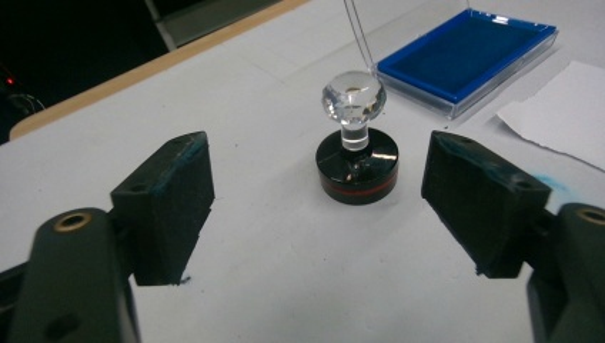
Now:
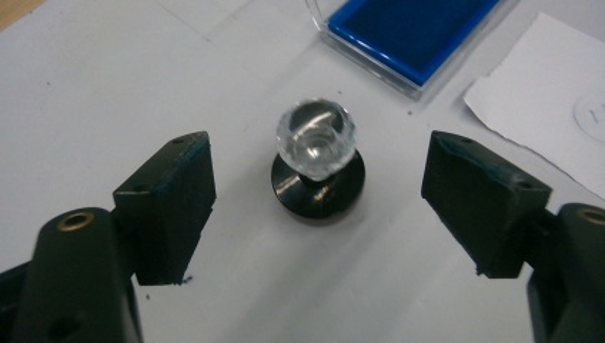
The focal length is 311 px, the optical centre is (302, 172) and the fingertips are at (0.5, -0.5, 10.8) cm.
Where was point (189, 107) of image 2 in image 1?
[257, 122]
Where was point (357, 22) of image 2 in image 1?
[402, 64]
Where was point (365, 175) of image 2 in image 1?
[398, 172]
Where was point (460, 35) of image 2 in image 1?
[491, 71]
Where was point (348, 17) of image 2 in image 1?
[395, 62]
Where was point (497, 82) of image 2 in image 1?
[531, 105]
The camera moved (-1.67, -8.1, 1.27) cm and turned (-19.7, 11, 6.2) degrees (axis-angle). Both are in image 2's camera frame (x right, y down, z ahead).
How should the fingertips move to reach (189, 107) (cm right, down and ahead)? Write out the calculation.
Match in image 1: (257, 122)
Lens distortion: small
Without the rotation = (257, 122) rotated by (19.7, -11, -6.2) degrees = (170, 4)
Shift in y = 4 - 107 = -103 px
Pixels from centre = 4 - 172 = -168 px
Depth = (focal length * move down - pixels from centre * move ahead) / shift = (311 * (-8.1) - (-168) * 1.27) / (-103) = (-2519.1 - (-213.36)) / (-103) = -2305.74 / (-103) = 22.4 cm
Right of the camera ~ -8.3 cm
Down from the camera ~ -4.6 cm
From the fingertips = (right, down, depth) - fingertips = (-8.3, -4.6, 22.4) - (0.5, -0.5, 10.8) = (-8.8, -4.1, 11.6) cm
Between the fingers? no
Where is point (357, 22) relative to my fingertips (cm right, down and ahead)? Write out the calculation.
Match in image 1: (402, 64)
Lens distortion: small
Without the rotation = (402, 64) rotated by (19.7, -11, -6.2) degrees = (332, -79)
Shift in y = -79 - 22 = -101 px
Pixels from centre = -79 - 172 = -251 px
Depth = (focal length * move down - pixels from centre * move ahead) / shift = (311 * (-8.1) - (-251) * 1.27) / (-101) = (-2519.1 - (-318.77)) / (-101) = -2200.33 / (-101) = 21.8 cm
Right of the camera = (x - centre x) * depth / focal length = (357 - 302) * 21.8 / 311 = 3.9 cm
Down from the camera = (y - centre y) * depth / focal length = (22 - 172) * 21.8 / 311 = -10.5 cm
From the fingertips = (right, down, depth) - fingertips = (3.9, -10.5, 21.8) - (0.5, -0.5, 10.8) = (3.4, -10.0, 11.0) cm
Between the fingers? no
